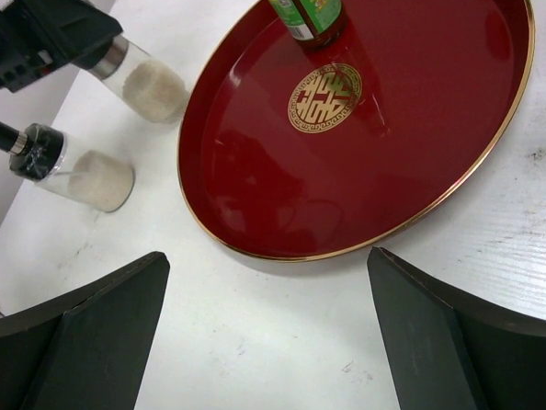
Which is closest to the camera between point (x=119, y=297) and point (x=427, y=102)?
I'd say point (x=119, y=297).

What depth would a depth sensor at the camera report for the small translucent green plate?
The camera can't see the small translucent green plate from here.

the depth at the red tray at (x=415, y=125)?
Around 255 millimeters.

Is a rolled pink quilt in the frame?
No

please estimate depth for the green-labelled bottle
Roughly 301 millimeters from the viewpoint.

